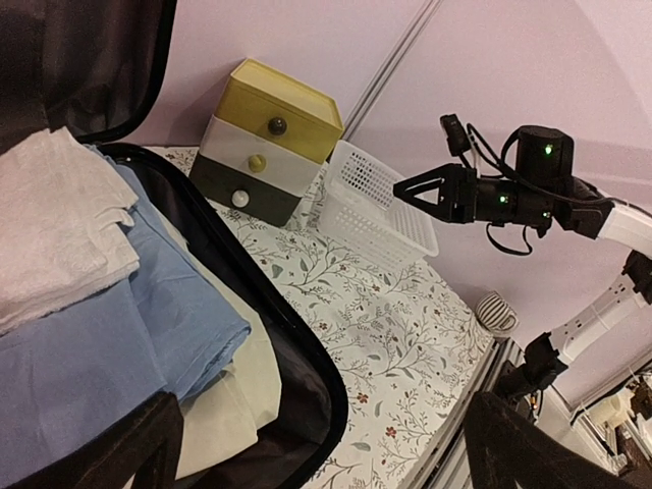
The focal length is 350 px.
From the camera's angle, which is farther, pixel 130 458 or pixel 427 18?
pixel 427 18

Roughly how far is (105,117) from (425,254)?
0.589m

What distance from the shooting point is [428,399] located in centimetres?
49.6

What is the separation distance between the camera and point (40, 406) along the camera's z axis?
11.2cm

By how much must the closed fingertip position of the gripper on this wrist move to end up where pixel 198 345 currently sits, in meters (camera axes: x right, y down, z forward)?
(-0.068, 0.006, 0.081)

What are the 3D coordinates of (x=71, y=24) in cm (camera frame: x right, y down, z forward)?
(-31.5, -26.9, 29.8)

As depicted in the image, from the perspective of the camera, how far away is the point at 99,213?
21.8 centimetres

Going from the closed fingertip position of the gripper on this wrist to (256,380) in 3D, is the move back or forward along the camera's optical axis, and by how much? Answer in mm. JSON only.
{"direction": "forward", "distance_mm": 156}

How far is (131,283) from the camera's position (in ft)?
0.677

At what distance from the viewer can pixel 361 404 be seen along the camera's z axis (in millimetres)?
430

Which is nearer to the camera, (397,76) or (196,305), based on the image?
(196,305)

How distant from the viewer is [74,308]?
173mm

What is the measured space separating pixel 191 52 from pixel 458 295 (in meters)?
0.824

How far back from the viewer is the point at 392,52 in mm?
861

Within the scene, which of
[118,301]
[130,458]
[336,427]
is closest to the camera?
[130,458]

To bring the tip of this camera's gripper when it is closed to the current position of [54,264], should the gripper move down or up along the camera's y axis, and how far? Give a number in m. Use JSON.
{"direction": "up", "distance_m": 0.037}

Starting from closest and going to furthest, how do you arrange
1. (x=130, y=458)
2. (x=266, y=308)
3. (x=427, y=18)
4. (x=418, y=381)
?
1. (x=130, y=458)
2. (x=266, y=308)
3. (x=418, y=381)
4. (x=427, y=18)

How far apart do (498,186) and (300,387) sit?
318 mm

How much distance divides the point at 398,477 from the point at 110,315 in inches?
15.32

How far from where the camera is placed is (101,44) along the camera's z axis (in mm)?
351

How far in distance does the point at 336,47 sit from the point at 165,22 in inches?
19.75

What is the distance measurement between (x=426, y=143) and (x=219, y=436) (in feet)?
2.863

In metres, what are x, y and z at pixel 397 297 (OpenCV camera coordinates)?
(0.147, 0.114, 0.665)

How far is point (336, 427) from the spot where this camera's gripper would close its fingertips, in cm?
20.7

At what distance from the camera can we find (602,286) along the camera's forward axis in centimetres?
64.0

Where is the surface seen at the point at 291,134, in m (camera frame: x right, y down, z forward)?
(-0.048, -0.163, 0.524)

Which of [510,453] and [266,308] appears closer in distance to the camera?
[510,453]
